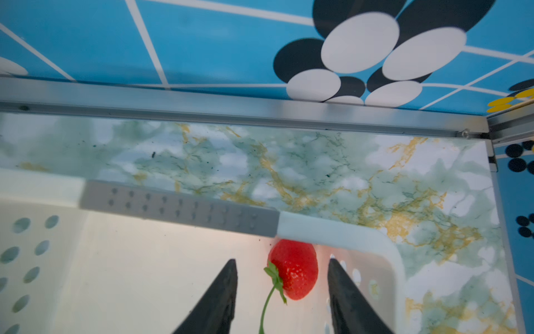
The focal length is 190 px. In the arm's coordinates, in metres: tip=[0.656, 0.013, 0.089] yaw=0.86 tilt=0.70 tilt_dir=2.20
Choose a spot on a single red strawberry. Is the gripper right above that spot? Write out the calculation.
Single red strawberry: pixel (295, 269)
Going straight down, the gripper lands at: (263, 245)
Error right in the image ≈ 0.018 m
Error up in the image ≈ -0.009 m
Image right, in the arm's axes = (cos(yaw), sin(yaw)) = (cos(0.86), sin(0.86)) = (0.652, 0.758)
Image up, in the arm's axes = (-sin(yaw), cos(yaw)) = (-0.758, 0.652)
Move = error right × image right + error up × image up = 0.018 × (0.652, 0.758) + (-0.009) × (-0.758, 0.652) = (0.019, 0.008) m
New position = tip + move = (0.656, 0.013) + (0.019, 0.008) = (0.675, 0.021) m
Length of the move = √(0.019² + 0.008²) = 0.021 m
Lined up (within 0.02 m)? 0.021 ≥ 0.02, so no
